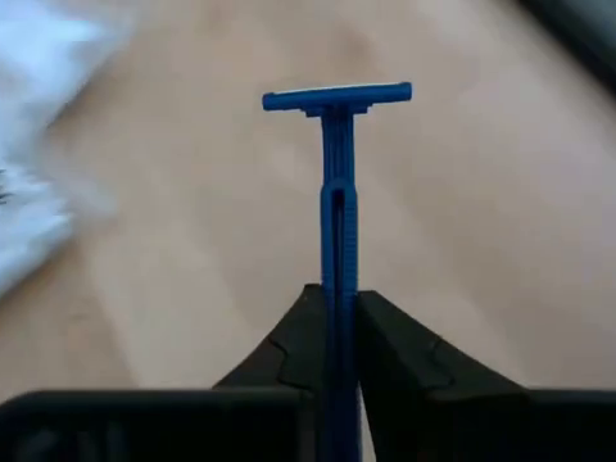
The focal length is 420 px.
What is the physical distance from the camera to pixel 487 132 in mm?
236

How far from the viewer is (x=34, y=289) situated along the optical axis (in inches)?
6.57

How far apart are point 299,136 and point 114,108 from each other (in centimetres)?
9.6

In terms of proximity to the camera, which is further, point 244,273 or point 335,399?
point 244,273

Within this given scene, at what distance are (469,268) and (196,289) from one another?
12.6 centimetres

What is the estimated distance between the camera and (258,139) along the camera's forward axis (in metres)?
0.213

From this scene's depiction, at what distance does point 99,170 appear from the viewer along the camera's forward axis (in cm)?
19.5

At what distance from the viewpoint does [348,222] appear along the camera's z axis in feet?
0.330

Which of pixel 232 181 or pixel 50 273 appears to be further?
pixel 232 181

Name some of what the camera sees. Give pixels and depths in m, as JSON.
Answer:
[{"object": "blue razor", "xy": [333, 168], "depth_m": 0.103}]

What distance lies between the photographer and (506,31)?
0.274 metres

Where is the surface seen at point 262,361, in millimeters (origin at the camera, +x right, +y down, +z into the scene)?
(-7, 21, 66)

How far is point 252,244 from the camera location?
0.626 ft

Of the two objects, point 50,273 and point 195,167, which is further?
point 195,167

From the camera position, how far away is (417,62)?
251 millimetres

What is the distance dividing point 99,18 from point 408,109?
18.3cm

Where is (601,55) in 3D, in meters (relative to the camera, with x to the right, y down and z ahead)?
(0.179, -0.107, 0.258)

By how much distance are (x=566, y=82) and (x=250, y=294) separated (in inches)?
9.25
